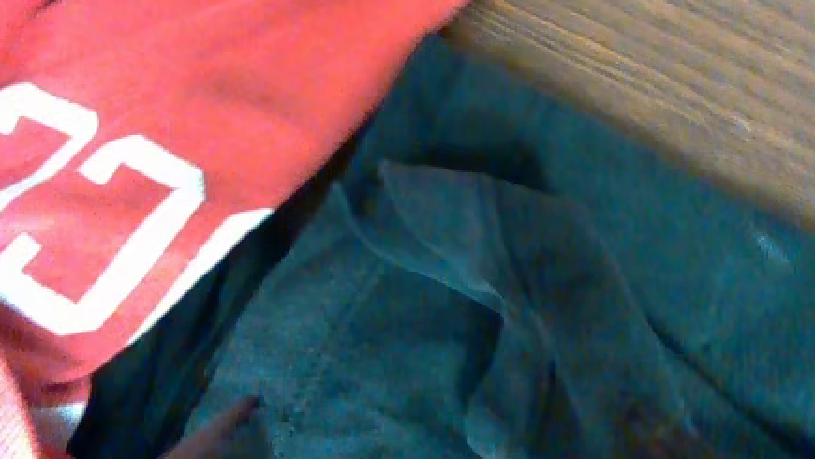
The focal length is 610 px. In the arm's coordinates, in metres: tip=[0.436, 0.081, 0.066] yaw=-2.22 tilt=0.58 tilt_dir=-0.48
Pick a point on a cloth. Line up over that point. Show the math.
Cloth: at (529, 295)
Where the gripper would land: (463, 376)
Error right in the image: about 0.015 m
Error up in the image: about 0.020 m
Image right, in the arm's axes = (cos(yaw), sin(yaw)) = (cos(-2.22), sin(-2.22)) = (-0.605, -0.797)
Image up, in the arm's axes = (-sin(yaw), cos(yaw)) = (0.797, -0.605)
Move = error right * image right + error up * image up = 0.015 * (-0.605, -0.797) + 0.020 * (0.797, -0.605) = (0.007, -0.024) m
Target = tip + move = (0.436, 0.081) + (0.007, -0.024) = (0.443, 0.057) m
Length of the move = sqrt(0.007^2 + (-0.024)^2) = 0.025 m
Already lined up (within 0.02 m)? 0.025 >= 0.02, so no
